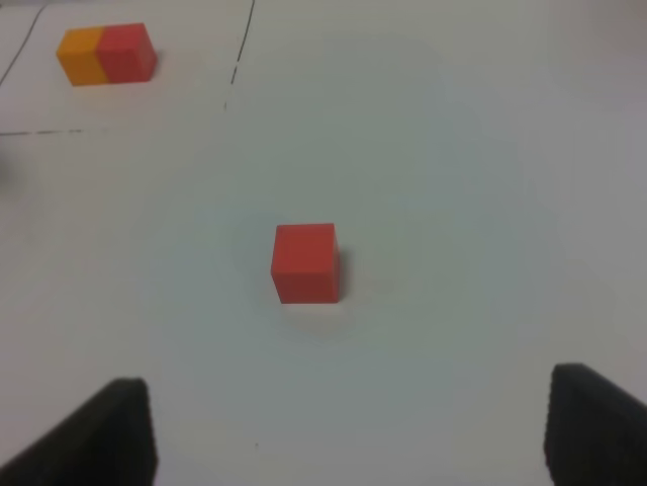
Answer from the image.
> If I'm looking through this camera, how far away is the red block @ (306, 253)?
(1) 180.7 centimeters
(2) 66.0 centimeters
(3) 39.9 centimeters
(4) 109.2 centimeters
3
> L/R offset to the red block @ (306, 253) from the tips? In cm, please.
Left by 1.3 centimeters
